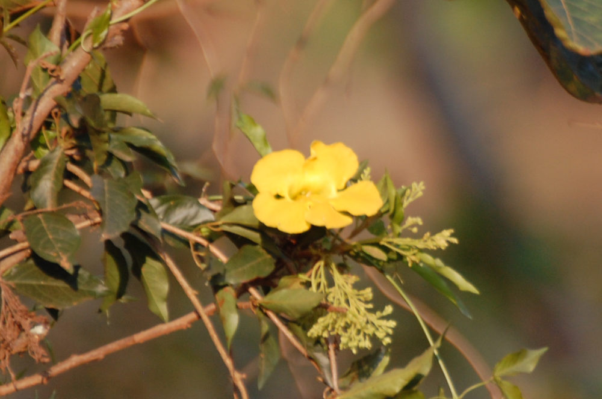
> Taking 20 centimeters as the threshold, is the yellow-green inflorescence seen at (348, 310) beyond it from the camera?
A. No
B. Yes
B.
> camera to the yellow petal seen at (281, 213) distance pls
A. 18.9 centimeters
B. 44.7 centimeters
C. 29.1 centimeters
B.
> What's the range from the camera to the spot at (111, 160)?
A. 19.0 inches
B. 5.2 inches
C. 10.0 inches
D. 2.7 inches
A.
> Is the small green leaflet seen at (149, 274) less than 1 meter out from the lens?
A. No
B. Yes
B.
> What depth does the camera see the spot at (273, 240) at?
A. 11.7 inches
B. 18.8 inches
B.
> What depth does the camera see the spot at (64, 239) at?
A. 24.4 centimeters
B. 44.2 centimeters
B.
